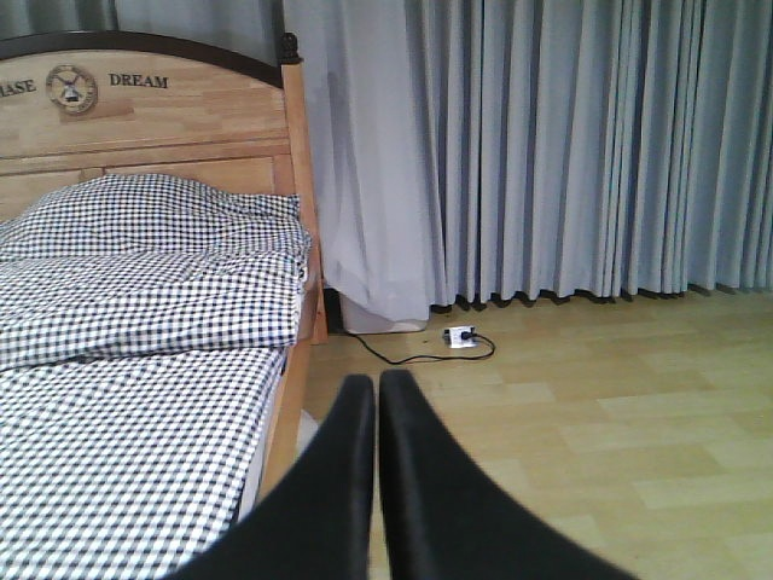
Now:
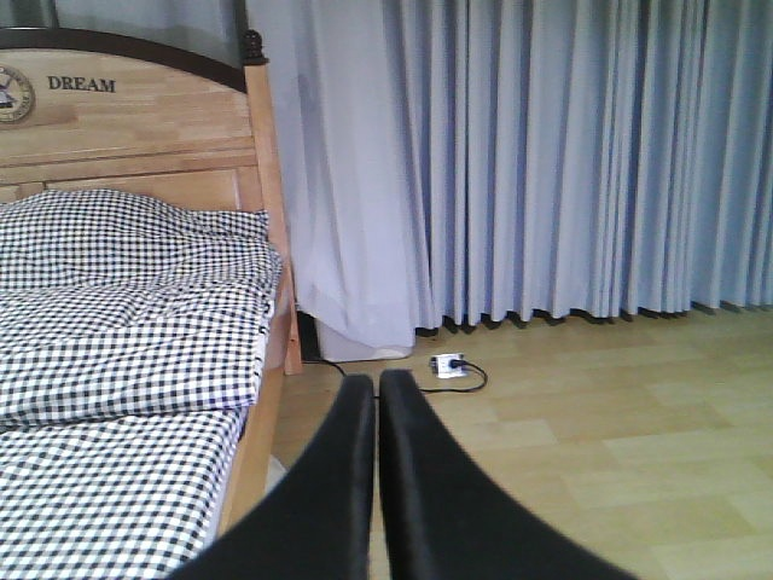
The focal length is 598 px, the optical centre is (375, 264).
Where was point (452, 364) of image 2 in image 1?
[463, 336]
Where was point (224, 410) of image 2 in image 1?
[270, 347]
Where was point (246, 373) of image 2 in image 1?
[288, 319]
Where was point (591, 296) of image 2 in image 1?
[594, 277]
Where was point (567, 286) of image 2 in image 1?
[571, 268]
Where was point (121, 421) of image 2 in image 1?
[187, 353]
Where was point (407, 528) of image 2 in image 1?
on the gripper
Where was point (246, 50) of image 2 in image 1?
[283, 50]
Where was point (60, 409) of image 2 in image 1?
[139, 343]
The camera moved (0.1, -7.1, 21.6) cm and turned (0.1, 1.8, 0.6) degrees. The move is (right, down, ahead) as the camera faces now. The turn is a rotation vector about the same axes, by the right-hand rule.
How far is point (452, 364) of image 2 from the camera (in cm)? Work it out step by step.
Match in image 1: (463, 336)
Lens distortion: small
With the camera's turn undone = (463, 336) rotated by (-0.1, -1.8, -0.6) degrees = (445, 336)
Parallax in y = 336 - 364 = -28 px
Pixels from centre = 336 - 264 = 72 px
Depth = (focal length * move down - pixels from centre * move ahead) / parallax = (598 * (-7.1) - 72 * 21.6) / (-28) = (-4245.8 - 1555.2) / (-28) = -5801 / (-28) = 207.2 cm
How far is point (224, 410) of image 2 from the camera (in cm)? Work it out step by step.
Match in image 1: (270, 347)
Lens distortion: small
With the camera's turn undone = (270, 347) rotated by (-0.1, -1.8, -0.6) degrees = (251, 350)
Parallax in y = 350 - 410 = -60 px
Pixels from centre = 350 - 264 = 86 px
Depth = (focal length * move down - pixels from centre * move ahead) / parallax = (598 * (-7.1) - 86 * 21.6) / (-60) = (-4245.8 - 1857.6) / (-60) = -6103.4 / (-60) = 101.7 cm
